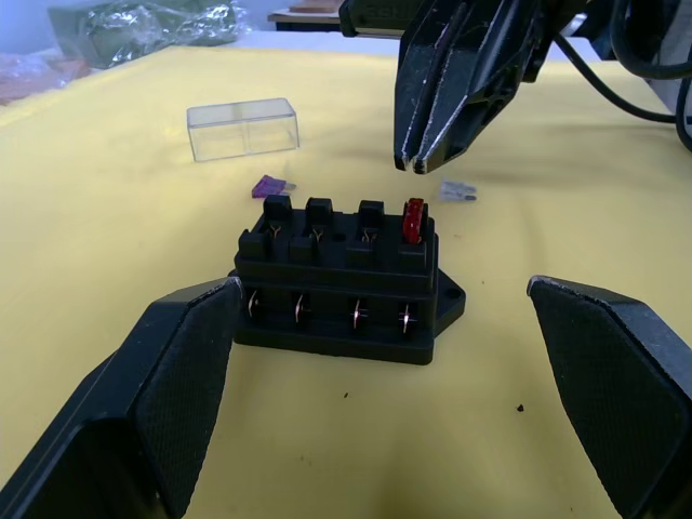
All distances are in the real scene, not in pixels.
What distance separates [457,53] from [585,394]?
8.3cm

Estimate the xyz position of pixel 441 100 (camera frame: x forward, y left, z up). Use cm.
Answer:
(10.4, -2.3, 3.9)

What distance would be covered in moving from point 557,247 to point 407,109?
100 millimetres

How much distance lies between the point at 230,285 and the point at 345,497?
0.06m

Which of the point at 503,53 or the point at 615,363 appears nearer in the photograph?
the point at 615,363

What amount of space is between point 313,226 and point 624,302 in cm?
9.2

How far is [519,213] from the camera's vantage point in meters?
0.19

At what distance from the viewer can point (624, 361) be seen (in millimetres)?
68

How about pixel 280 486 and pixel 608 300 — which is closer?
pixel 608 300

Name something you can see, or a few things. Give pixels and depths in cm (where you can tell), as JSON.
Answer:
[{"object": "greyish clear fuse", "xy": [458, 191]}, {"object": "clear cover", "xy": [243, 129]}, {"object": "purple fuse", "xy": [269, 185], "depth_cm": 22.6}, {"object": "red fuse", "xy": [413, 220], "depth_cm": 12.6}, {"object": "black fuse box", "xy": [341, 283], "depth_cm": 13.0}]

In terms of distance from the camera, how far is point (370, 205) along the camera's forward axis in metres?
0.13

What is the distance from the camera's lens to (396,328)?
134 millimetres

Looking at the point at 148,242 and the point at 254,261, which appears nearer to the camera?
the point at 254,261

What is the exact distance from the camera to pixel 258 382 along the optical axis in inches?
5.12

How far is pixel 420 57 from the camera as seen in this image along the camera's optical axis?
0.361 feet

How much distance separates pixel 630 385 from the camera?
0.07m

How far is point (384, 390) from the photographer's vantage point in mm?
124

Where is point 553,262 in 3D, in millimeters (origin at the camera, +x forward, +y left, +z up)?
(164, -79, -2)
